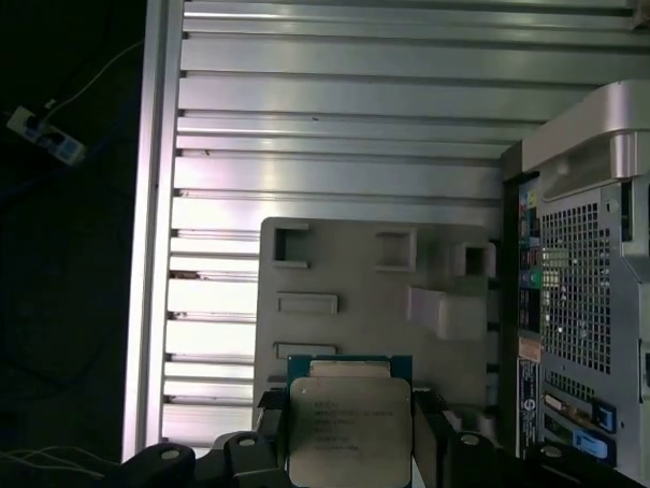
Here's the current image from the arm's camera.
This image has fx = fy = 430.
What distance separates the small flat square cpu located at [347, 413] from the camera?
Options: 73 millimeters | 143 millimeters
143 millimeters
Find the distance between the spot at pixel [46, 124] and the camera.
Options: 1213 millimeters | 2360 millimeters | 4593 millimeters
1213 millimeters
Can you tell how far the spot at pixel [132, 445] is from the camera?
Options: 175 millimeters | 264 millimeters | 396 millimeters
396 millimeters
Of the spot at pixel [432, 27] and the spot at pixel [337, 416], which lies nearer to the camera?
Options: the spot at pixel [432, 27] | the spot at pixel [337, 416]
the spot at pixel [337, 416]
